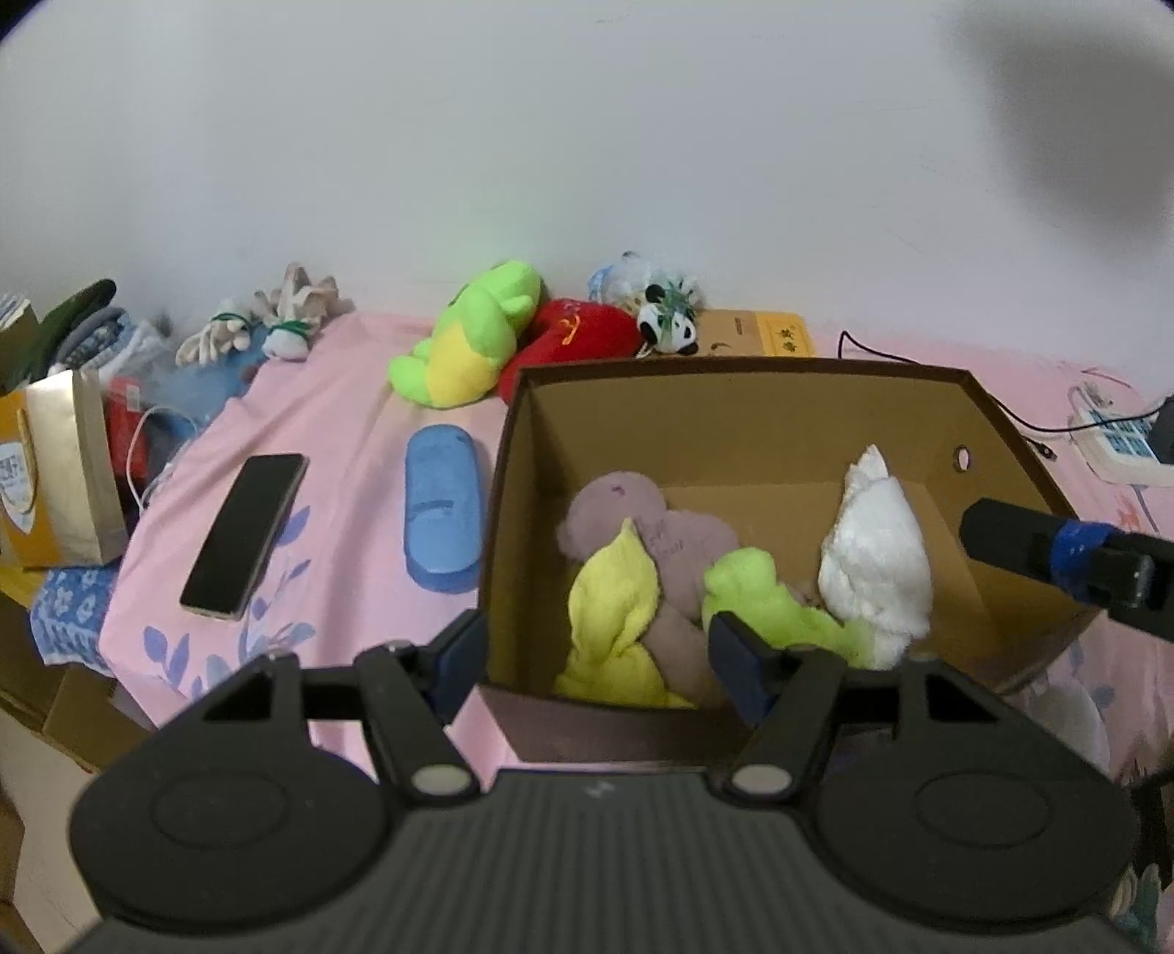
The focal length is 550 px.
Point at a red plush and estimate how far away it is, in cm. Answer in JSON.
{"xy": [573, 338], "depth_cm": 46.8}
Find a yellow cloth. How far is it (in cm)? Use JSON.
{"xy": [613, 610], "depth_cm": 27.1}
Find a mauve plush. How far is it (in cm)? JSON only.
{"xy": [646, 526], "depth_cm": 31.9}
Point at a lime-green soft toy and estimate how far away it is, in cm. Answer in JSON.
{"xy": [764, 595], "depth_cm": 25.8}
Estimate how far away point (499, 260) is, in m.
0.564
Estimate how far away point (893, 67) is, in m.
0.353
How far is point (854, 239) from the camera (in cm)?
49.7
